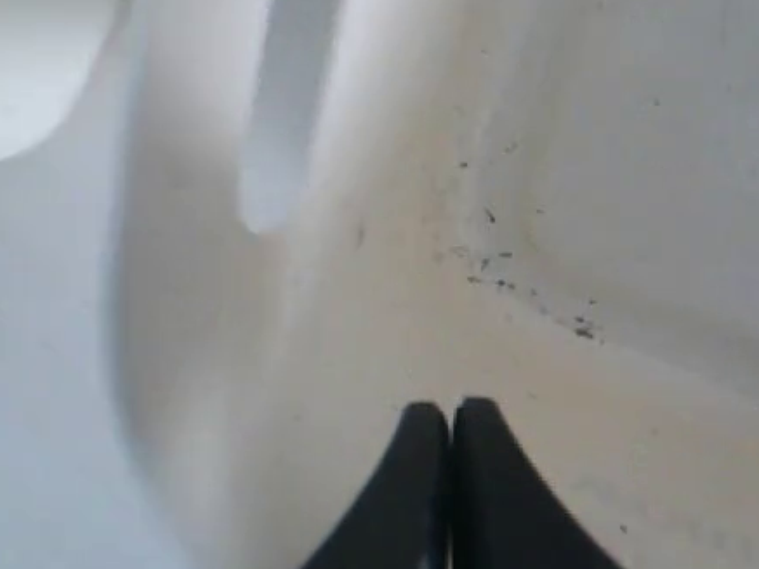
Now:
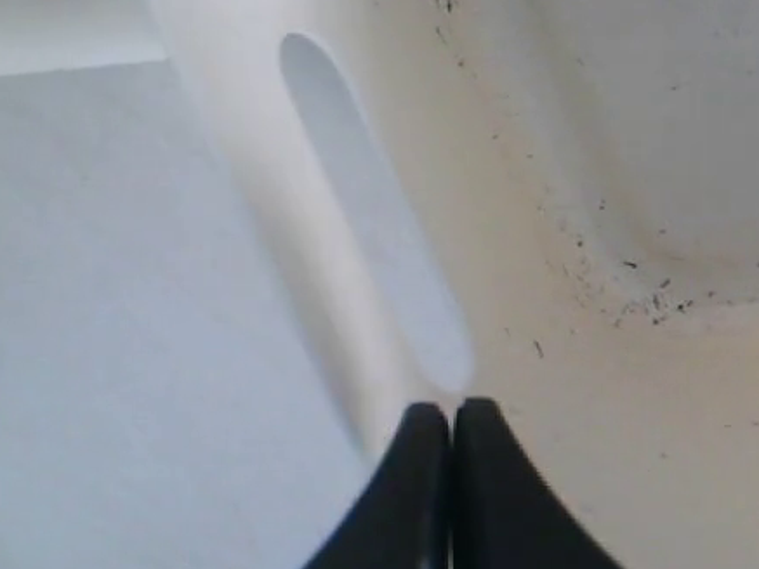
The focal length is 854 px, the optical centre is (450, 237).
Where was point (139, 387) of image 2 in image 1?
out of view
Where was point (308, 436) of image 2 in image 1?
[130, 562]
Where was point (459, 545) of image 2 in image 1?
on the gripper
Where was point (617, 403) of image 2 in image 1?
hidden
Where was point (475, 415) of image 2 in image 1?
on the gripper
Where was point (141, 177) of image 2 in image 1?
out of view
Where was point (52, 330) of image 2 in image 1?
out of view
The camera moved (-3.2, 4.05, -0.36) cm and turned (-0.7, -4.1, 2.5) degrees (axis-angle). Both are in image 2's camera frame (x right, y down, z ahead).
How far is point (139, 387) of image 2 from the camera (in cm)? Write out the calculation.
Match in image 1: out of view, so can't triangulate
Estimated depth: about 32.3 cm
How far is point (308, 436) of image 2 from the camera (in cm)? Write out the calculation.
Match in image 1: (130, 562)
Lens distortion: small
With the camera's turn undone = (130, 562) rotated by (0.7, 4.1, -2.5) degrees = (213, 555)
Parallax in y = 555 - 436 = 119 px
Pixels from centre = 555 - 237 = 318 px
Depth = (focal length * move down - pixels from centre * move ahead) / parallax = (854 * 4.05 - 318 * (-0.36)) / 119 = (3458.7 - (-114.48)) / 119 = 3573.18 / 119 = 30.0 cm
